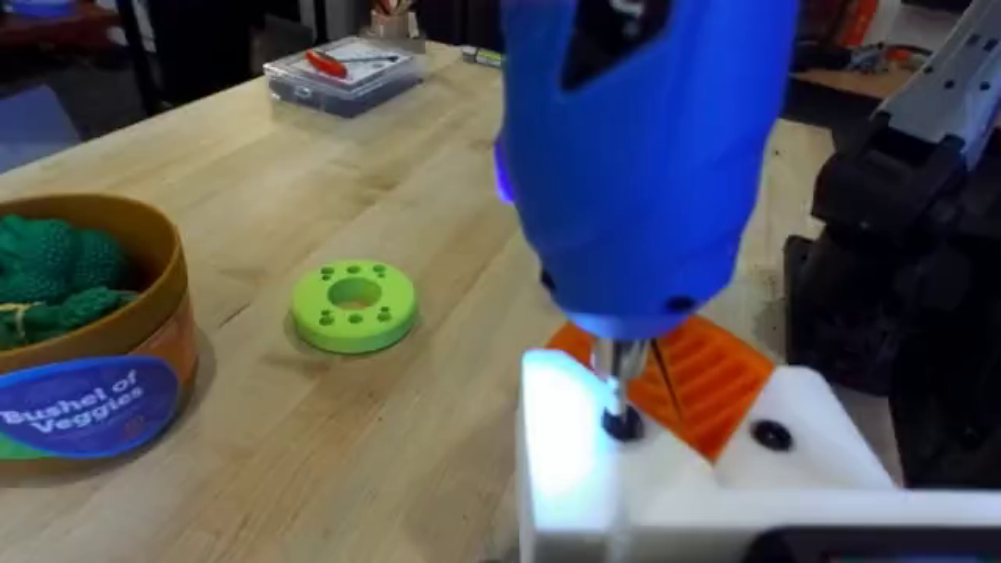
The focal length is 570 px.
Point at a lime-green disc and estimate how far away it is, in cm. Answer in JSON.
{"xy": [352, 296], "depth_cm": 42.6}
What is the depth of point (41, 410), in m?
0.257
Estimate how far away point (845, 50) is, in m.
1.801
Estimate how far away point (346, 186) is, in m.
0.571
